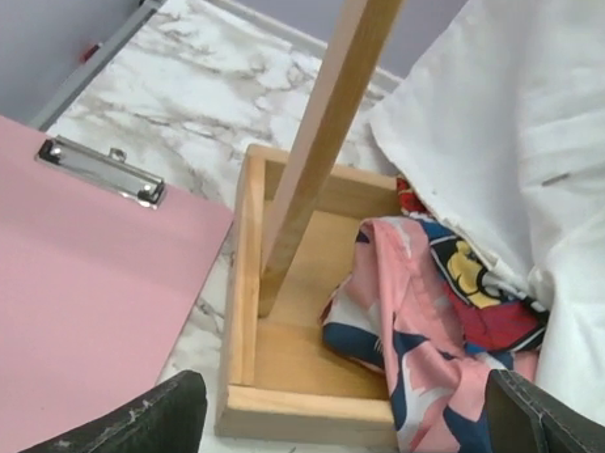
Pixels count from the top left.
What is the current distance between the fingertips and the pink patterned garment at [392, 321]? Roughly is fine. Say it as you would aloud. twenty-four centimetres
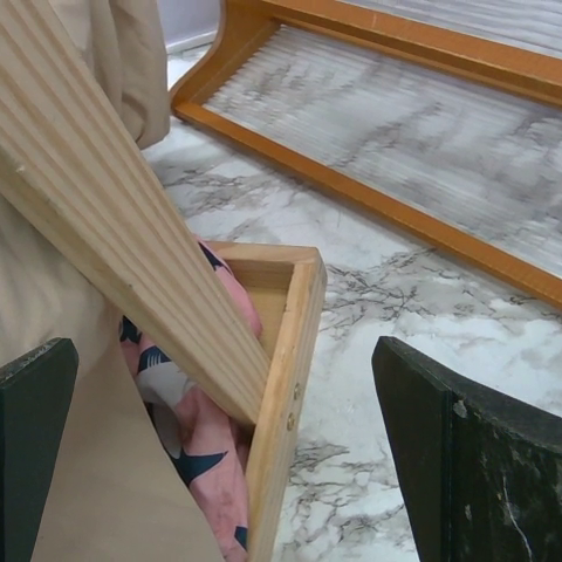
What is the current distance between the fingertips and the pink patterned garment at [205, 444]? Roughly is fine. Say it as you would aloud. nineteen centimetres
